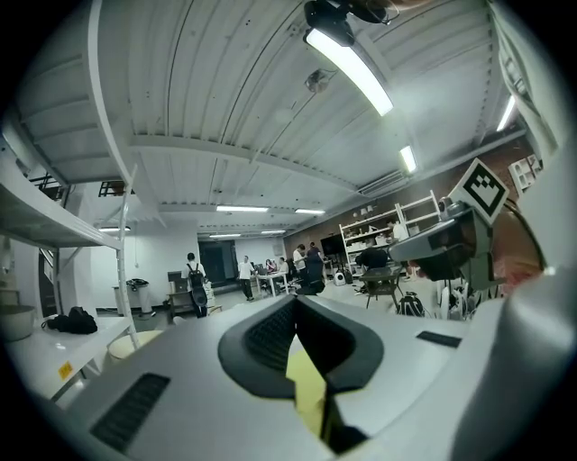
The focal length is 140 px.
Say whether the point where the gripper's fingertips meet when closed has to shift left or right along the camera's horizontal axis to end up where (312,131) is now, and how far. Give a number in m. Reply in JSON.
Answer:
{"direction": "right", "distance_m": 0.318}

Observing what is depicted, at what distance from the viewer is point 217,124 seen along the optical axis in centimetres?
131.2

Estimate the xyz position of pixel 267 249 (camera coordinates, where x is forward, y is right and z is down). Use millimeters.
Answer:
(5119, -874, 767)

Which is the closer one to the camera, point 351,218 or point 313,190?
point 313,190

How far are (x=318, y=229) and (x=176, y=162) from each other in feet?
16.07

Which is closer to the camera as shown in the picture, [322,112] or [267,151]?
[322,112]

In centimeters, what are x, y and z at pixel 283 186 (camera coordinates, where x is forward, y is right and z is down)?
(318.8, -15.9, -104.5)

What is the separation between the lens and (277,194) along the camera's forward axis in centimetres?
348.8

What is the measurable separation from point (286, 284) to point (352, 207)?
3.51m

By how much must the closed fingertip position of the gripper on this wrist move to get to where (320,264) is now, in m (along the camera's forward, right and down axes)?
(2.890, 0.683, 0.732)

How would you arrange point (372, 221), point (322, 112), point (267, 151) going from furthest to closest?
point (372, 221)
point (267, 151)
point (322, 112)

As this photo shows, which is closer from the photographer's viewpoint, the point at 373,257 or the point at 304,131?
the point at 304,131

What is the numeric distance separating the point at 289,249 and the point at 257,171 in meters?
3.83

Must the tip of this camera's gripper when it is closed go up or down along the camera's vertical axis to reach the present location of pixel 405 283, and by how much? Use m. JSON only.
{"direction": "down", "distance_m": 1.197}

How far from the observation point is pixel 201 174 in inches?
81.99

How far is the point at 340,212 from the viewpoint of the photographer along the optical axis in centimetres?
484.4

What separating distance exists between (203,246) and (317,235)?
14.440 ft

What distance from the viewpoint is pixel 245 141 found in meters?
1.71

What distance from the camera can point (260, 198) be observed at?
352.1 cm

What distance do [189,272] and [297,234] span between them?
4.14m

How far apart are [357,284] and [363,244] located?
1268mm

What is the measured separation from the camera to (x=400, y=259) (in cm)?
15.6

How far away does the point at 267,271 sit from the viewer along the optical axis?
4.43m

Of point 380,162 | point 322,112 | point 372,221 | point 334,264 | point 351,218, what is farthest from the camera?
point 334,264

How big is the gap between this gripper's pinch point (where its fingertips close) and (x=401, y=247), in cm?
15.5

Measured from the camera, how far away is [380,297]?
2429 millimetres

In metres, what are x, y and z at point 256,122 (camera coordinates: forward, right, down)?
(1.444, -0.429, -1.371)
